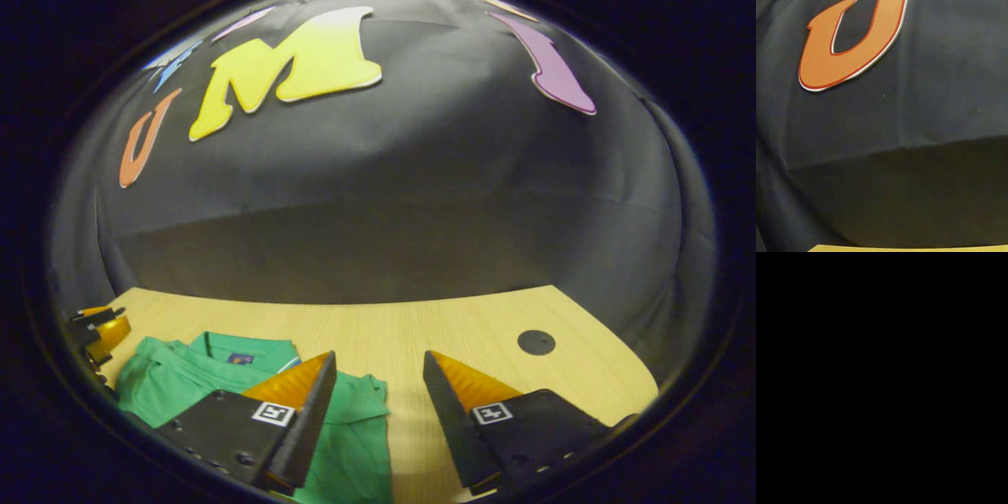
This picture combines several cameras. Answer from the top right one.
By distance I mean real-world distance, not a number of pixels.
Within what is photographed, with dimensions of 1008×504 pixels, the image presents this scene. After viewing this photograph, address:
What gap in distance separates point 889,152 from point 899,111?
67 millimetres

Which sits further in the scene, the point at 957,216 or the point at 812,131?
the point at 812,131

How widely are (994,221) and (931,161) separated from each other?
128mm

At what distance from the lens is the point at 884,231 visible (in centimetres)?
37.4

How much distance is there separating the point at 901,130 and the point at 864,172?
0.097 m

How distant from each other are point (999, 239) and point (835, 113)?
1.154 feet

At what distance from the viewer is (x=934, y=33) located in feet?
1.133

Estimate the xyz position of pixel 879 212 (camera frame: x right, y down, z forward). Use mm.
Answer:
(-10, 151, 375)

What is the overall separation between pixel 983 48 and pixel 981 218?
0.872ft

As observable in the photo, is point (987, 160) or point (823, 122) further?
point (823, 122)

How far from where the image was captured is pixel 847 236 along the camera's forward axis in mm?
426

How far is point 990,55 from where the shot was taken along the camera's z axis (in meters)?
0.291

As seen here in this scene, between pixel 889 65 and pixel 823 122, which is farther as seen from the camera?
pixel 823 122

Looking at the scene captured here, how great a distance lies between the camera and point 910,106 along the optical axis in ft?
1.133

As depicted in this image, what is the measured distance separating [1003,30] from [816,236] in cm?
55.0

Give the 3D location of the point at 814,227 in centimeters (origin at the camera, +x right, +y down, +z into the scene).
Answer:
(-17.0, 22.1, 48.6)

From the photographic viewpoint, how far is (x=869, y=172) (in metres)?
0.379

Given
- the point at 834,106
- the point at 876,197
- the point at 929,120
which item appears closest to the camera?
the point at 929,120

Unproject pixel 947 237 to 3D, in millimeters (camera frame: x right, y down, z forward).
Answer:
(86, 185, 312)

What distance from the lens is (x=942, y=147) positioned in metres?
0.312

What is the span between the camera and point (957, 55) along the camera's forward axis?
31.8 cm

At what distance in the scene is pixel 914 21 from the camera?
0.371m

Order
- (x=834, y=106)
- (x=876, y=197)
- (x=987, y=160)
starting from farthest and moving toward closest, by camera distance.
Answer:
(x=834, y=106) → (x=876, y=197) → (x=987, y=160)
